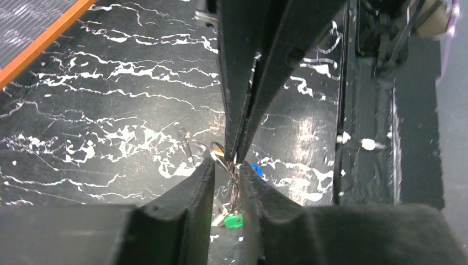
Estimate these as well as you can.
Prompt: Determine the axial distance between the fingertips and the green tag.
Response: 2 centimeters

